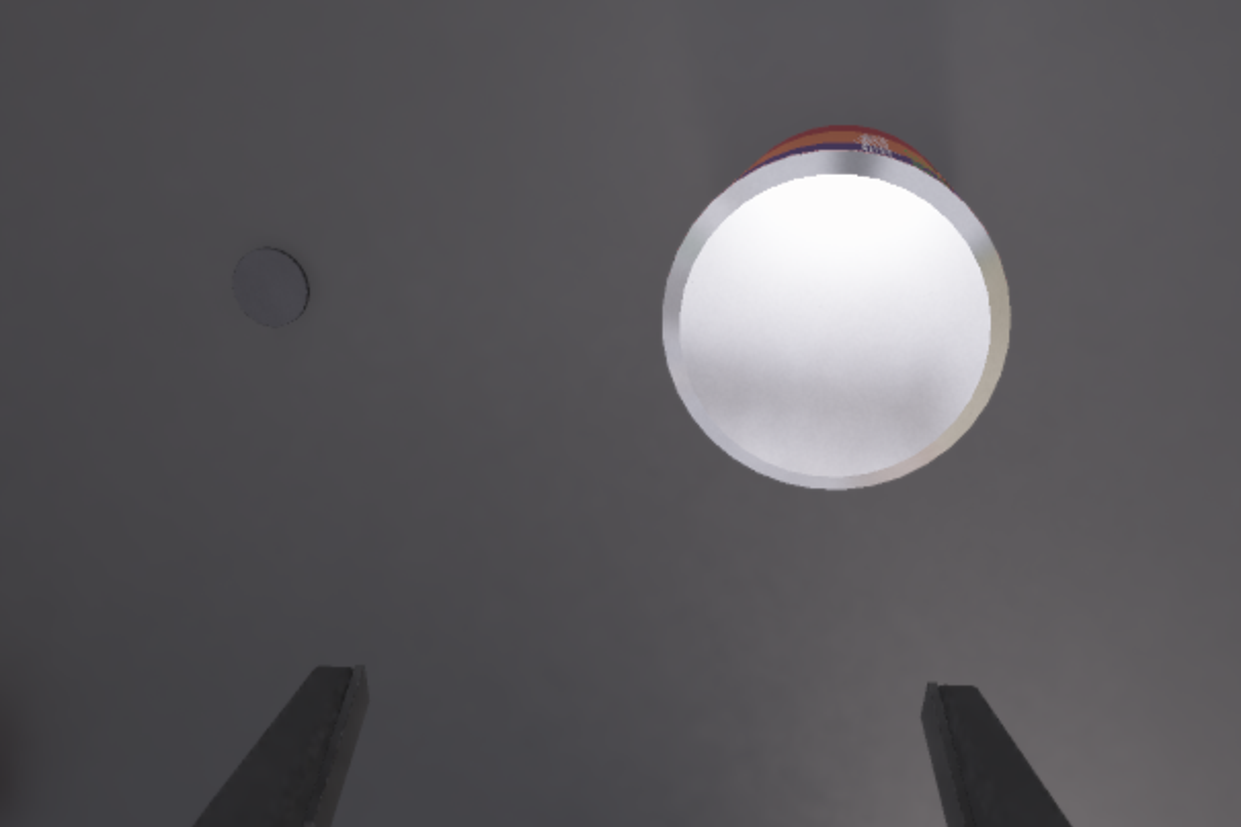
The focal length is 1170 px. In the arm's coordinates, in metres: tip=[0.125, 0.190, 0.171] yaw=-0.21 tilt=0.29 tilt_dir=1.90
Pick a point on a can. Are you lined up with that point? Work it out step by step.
Can: at (835, 312)
Going straight down, the gripper lands at: (757, 357)
Error right in the picture ≈ 0.022 m
Error up in the picture ≈ 0.040 m
Picture right, in the arm's axes = (cos(yaw), sin(yaw)) = (cos(-0.21), sin(-0.21)) = (0.978, -0.208)
Picture up, in the arm's axes = (-sin(yaw), cos(yaw)) = (0.208, 0.978)
Move = error right * picture right + error up * picture up = 0.022 * (0.978, -0.208) + 0.040 * (0.208, 0.978) = (0.030, 0.035) m
New position = tip + move = (0.125, 0.190) + (0.030, 0.035) = (0.155, 0.225) m
Length of the move = sqrt(0.030^2 + 0.035^2) = 0.046 m
Lined up (within 0.02 m)? 0.046 >= 0.02, so no
